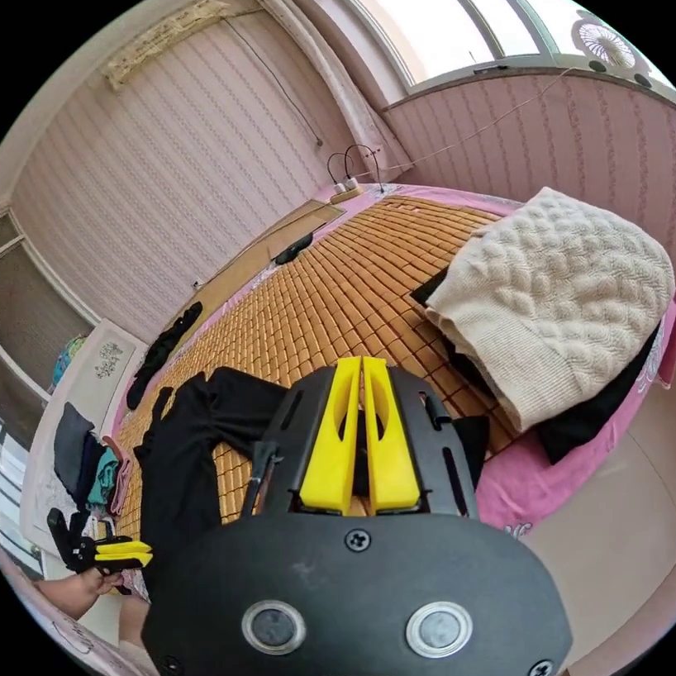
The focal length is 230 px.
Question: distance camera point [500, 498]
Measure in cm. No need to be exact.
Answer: It's roughly 16cm from the lens.

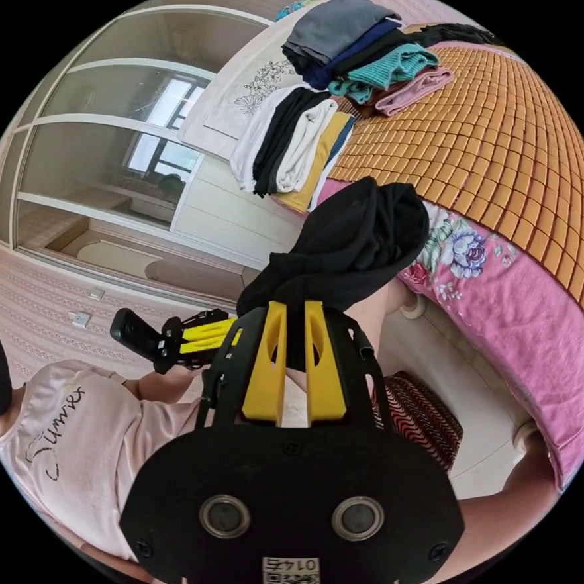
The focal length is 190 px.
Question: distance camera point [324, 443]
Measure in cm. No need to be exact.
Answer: It's roughly 4cm from the lens.

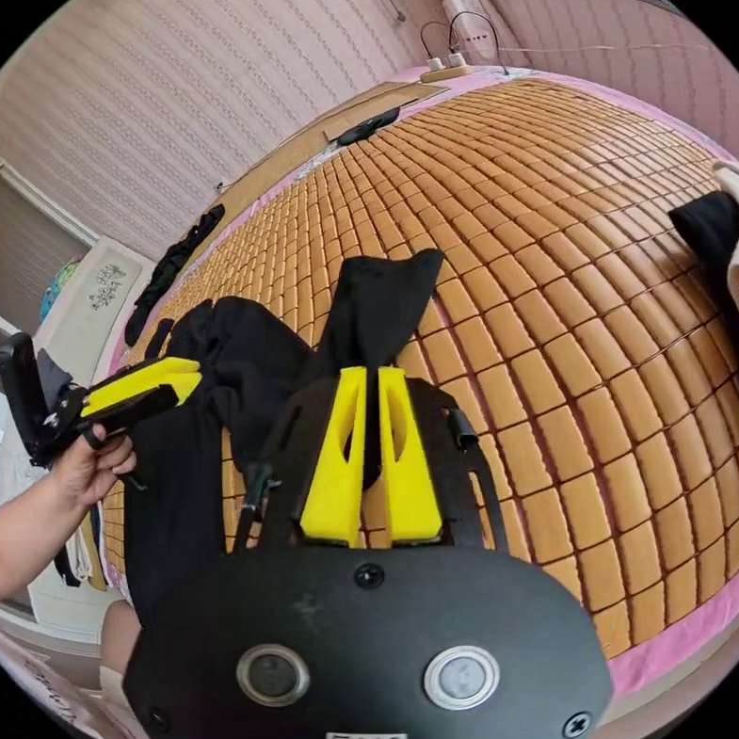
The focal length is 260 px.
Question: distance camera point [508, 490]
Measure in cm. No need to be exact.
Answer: It's roughly 12cm from the lens.

